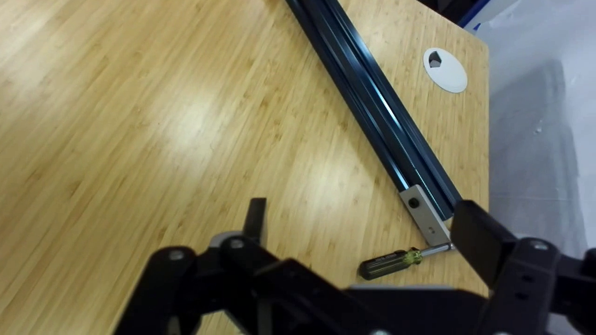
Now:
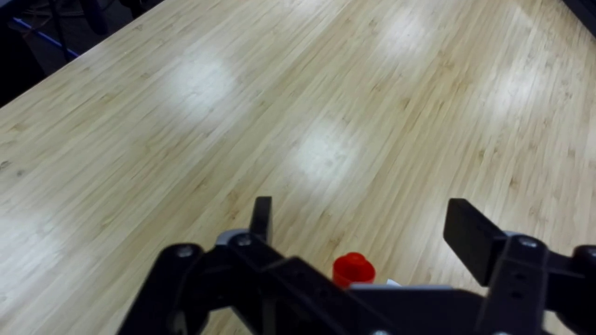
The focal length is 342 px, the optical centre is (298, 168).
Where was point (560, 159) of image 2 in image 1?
hidden
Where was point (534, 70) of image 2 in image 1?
[248, 110]
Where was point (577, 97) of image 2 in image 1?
[287, 136]
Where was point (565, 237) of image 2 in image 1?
hidden
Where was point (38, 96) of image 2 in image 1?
out of view
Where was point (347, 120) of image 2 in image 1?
out of view
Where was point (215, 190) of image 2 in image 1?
out of view
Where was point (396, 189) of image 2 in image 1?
[30, 311]
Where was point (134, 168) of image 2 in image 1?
out of view
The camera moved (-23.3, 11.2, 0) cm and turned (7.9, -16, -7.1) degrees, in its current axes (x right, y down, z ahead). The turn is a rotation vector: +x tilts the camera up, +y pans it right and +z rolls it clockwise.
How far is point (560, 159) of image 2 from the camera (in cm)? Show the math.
Same point in image 1: hidden, so can't triangulate
Estimated depth ≈ 36.1 cm
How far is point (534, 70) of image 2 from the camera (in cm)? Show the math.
Same point in image 1: (248, 110)
Lens distortion: small
Without the rotation = (248, 110) rotated by (-7.9, 16, 7.1) degrees = (349, 158)
Parallax in x = 349 - 534 = -185 px
Pixels from centre = 349 - 298 = 51 px
Depth = (focal length · move right - pixels from centre · move ahead) / parallax = (342 · (-23.3) - 51 · 0) / (-185) = (-7968.6 - 0) / (-185) = -7968.6 / (-185) = 43.1 cm
